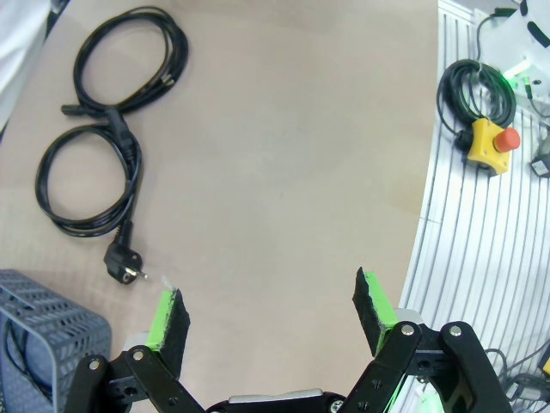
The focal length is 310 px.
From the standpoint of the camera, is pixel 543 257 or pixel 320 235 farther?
pixel 543 257

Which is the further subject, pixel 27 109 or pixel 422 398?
pixel 422 398

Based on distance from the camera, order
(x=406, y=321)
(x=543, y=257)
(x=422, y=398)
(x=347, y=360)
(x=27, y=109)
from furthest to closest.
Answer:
(x=543, y=257) > (x=422, y=398) > (x=27, y=109) > (x=347, y=360) > (x=406, y=321)

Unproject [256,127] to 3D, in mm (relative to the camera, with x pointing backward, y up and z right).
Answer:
(-338, 92, -21)

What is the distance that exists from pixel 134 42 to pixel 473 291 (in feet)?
2.183

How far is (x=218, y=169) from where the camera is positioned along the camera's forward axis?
33.3 centimetres

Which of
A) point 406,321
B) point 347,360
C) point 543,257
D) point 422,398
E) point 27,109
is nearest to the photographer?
point 406,321

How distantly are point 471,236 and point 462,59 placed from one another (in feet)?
1.085

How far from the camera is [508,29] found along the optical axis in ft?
1.403

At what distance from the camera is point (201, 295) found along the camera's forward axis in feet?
1.048

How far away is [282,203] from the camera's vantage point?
1.082 ft

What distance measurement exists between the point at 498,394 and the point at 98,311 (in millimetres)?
381

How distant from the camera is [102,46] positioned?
351 millimetres

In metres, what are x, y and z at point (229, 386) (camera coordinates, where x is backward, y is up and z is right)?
(-0.309, -0.197, -0.051)

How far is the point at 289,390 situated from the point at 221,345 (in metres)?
0.092

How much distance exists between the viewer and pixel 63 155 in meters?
0.335

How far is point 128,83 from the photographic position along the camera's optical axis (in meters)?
0.345

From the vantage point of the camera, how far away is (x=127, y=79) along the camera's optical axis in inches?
13.58

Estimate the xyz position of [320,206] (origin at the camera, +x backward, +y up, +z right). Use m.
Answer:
(-0.330, 0.004, 0.047)

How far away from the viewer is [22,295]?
0.840 feet

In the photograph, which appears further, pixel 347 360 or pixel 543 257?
pixel 543 257

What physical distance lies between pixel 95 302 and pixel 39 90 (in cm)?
32.2

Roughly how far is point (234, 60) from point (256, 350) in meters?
0.336
